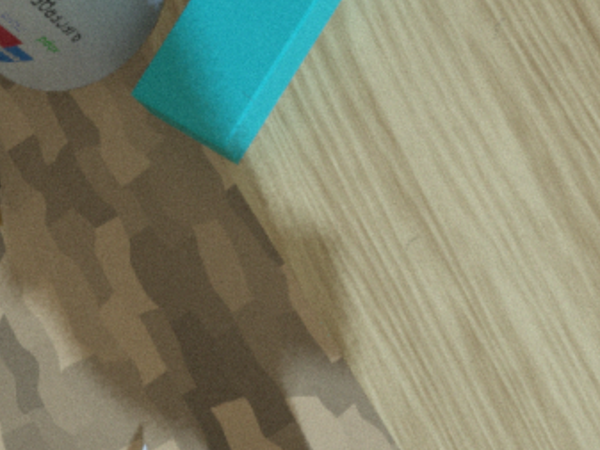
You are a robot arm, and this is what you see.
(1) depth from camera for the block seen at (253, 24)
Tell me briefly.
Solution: Depth: 6.2 inches.
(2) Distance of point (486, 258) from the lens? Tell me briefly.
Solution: Its depth is about 6.1 inches.
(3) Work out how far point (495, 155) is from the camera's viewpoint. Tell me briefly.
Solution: The camera is 6.3 inches from point (495, 155).
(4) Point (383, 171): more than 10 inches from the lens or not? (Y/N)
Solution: N
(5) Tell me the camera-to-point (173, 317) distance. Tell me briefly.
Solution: Approximately 6.4 inches.
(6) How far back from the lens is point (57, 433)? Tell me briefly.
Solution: About 6.4 inches.
